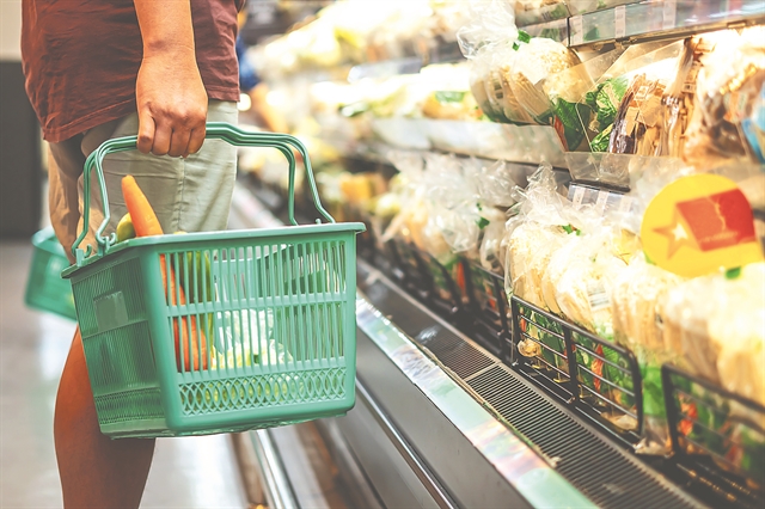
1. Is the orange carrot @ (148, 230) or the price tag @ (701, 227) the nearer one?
price tag
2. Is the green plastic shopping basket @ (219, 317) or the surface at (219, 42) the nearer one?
green plastic shopping basket @ (219, 317)
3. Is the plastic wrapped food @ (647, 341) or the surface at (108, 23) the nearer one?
plastic wrapped food @ (647, 341)
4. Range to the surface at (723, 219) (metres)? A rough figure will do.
1.45
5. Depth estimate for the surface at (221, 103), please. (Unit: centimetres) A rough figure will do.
201
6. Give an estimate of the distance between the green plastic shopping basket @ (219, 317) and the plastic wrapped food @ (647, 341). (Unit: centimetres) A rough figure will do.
51
